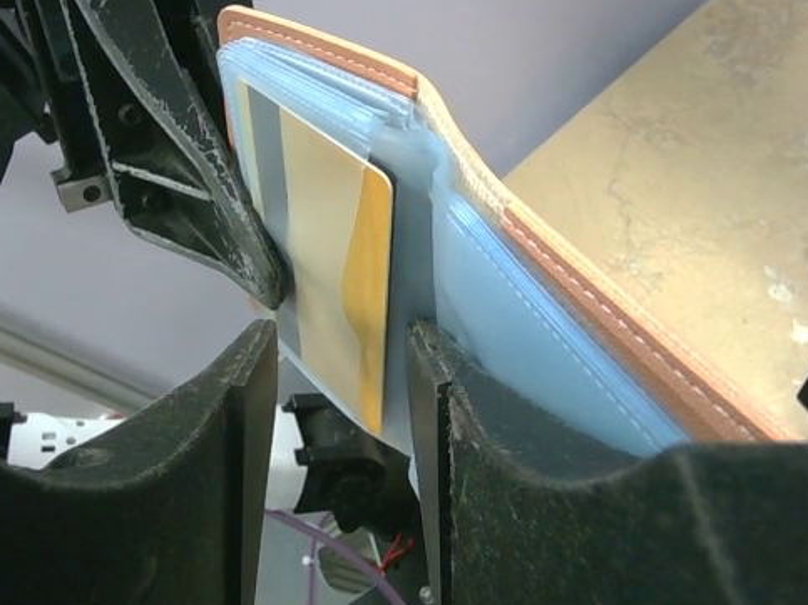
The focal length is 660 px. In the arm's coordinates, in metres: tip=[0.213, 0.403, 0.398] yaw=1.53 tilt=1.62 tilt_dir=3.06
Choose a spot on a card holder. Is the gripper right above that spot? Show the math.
Card holder: pixel (459, 276)
Spot straight below the gripper: (366, 348)
Gap right in the picture ≈ 0.036 m
Gap up in the picture ≈ -0.010 m (measured in the arm's xy plane; from this camera angle, the point appears above the landing spot)
Picture right, in the arm's axes = (cos(yaw), sin(yaw)) = (cos(1.53), sin(1.53)) = (0.041, 0.999)
Picture up, in the arm's axes = (-sin(yaw), cos(yaw)) = (-0.999, 0.041)
Move = gap right × picture right + gap up × picture up = 0.036 × (0.041, 0.999) + (-0.010) × (-0.999, 0.041) = (0.011, 0.036) m
Target = tip + move = (0.213, 0.403) + (0.011, 0.036) = (0.224, 0.439) m
Distance to move = √(0.011² + 0.036²) = 0.038 m
Lined up (within 0.02 m)? 0.038 ≥ 0.02, so no
